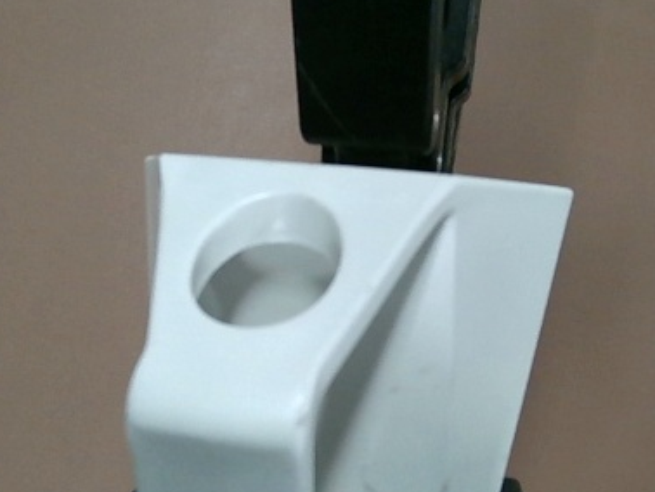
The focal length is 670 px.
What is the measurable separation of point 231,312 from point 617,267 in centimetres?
51.9

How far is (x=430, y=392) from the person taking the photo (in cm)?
14.3

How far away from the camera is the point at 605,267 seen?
1.836 ft

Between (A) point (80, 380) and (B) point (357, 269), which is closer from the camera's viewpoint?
(B) point (357, 269)

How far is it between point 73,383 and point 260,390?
0.443 m

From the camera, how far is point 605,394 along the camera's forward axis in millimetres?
533

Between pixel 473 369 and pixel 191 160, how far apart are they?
0.245 ft

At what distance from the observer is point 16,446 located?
48.1 centimetres

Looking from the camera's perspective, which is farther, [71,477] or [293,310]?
[71,477]

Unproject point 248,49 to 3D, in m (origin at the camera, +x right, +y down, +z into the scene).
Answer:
(-0.065, -0.164, 0.572)

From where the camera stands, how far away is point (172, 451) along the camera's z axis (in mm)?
98

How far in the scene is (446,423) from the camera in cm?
14.7

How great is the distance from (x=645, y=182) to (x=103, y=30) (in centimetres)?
48.0

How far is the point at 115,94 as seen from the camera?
1.807ft

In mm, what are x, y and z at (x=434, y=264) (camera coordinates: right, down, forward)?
(21, 4, 132)

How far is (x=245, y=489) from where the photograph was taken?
100 millimetres

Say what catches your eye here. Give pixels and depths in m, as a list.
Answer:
- cup [347,423]: 0.137 m

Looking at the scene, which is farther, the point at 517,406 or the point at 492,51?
the point at 492,51
